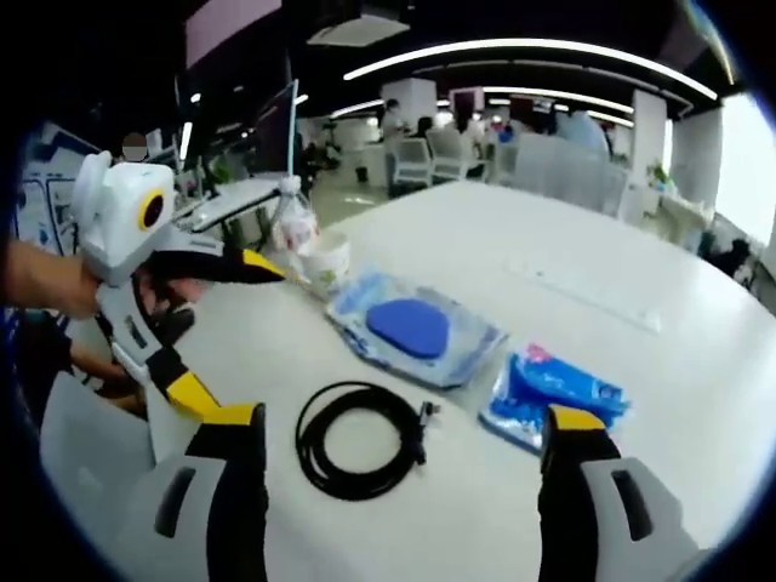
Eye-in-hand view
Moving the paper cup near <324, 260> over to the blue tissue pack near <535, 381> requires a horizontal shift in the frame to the right.
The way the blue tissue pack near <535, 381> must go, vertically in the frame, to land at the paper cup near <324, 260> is up.
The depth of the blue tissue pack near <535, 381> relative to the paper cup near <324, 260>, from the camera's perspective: closer.
